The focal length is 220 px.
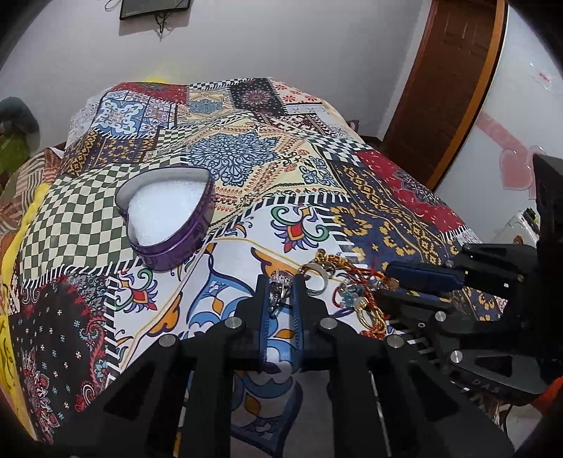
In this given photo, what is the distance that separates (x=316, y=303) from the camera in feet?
0.316

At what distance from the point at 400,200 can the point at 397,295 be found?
19.6cm

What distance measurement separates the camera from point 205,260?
0.157 metres

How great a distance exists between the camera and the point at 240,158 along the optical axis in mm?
255

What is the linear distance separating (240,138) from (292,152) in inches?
3.76

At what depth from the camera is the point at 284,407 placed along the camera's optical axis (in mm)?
73

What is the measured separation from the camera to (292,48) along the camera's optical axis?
1068 mm

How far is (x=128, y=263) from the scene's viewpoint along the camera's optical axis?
0.516 ft

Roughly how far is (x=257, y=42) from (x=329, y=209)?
1.374m

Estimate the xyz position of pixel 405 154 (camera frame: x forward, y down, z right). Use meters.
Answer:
(1.696, -0.669, 1.146)

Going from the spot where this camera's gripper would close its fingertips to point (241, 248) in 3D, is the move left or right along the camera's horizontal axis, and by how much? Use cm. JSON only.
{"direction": "left", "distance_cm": 2.8}

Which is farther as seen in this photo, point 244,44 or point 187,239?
point 244,44

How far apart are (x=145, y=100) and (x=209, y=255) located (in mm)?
501

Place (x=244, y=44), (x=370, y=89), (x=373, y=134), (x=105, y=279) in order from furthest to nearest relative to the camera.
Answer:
(x=373, y=134), (x=370, y=89), (x=244, y=44), (x=105, y=279)

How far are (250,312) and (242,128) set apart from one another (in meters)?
0.310

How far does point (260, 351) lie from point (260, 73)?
150.4cm

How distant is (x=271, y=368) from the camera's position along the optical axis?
89 mm

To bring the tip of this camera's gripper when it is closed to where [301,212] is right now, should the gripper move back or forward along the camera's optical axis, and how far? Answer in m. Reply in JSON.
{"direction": "forward", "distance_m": 0.047}

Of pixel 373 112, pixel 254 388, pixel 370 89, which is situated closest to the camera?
pixel 254 388

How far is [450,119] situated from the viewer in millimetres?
1156

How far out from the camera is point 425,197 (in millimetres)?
284

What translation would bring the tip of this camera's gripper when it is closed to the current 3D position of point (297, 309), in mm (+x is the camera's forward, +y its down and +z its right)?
(-38, 3, 7)

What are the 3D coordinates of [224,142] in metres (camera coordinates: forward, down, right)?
(0.282, -0.120, -0.082)

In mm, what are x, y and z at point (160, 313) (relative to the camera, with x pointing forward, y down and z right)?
(131, 64, -89)

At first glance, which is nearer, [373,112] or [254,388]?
[254,388]

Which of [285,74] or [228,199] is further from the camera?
[285,74]

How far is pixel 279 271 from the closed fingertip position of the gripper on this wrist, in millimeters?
10
